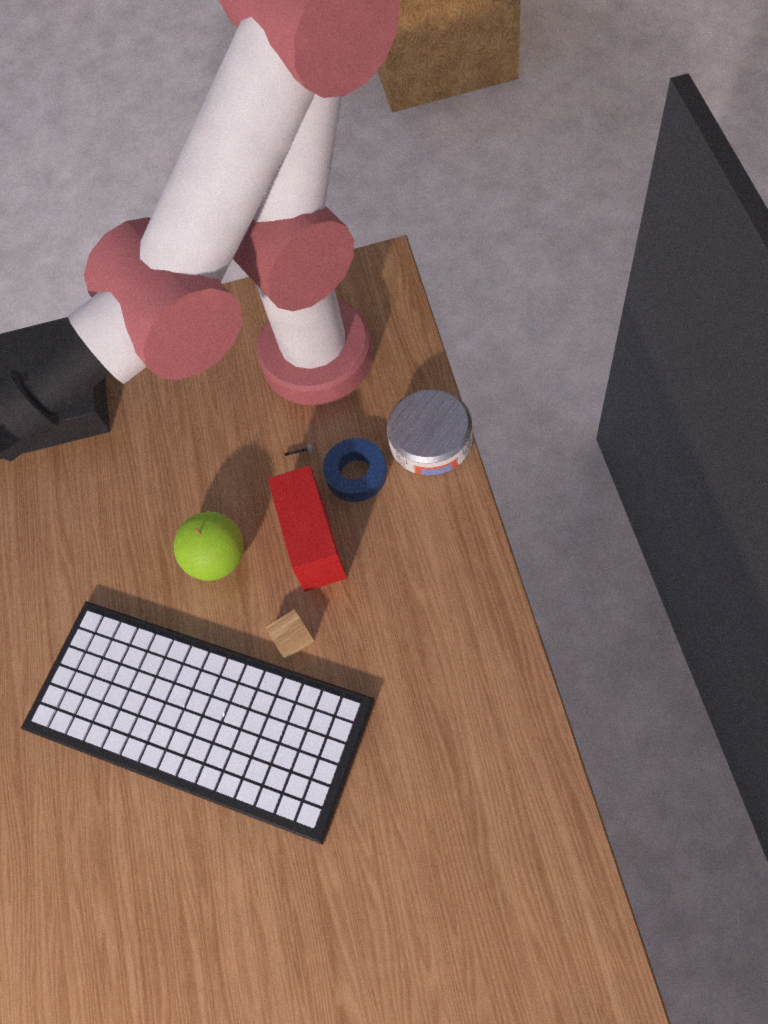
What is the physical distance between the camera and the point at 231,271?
1899 mm

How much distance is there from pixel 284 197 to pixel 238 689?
42.9 centimetres

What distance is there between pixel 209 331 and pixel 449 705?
386mm

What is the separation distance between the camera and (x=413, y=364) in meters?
0.967

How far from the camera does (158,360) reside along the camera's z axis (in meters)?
0.734

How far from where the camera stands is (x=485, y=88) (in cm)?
204.5

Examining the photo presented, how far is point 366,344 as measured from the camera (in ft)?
3.098

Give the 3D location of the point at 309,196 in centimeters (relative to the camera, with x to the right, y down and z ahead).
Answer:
(-6.2, -26.1, 74.7)

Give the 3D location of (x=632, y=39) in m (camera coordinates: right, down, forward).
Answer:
(0.567, -1.077, 2.061)

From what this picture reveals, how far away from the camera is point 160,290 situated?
70.5 cm

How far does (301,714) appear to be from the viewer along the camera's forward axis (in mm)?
802

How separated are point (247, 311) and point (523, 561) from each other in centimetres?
73.1

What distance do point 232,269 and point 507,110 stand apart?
0.714 m

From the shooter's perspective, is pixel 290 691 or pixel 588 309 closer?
pixel 290 691

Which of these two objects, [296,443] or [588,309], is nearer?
[296,443]

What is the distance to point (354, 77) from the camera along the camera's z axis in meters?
0.666

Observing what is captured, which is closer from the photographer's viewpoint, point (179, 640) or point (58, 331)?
point (179, 640)

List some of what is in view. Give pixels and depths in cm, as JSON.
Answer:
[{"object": "block", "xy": [289, 634], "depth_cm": 82.9}]
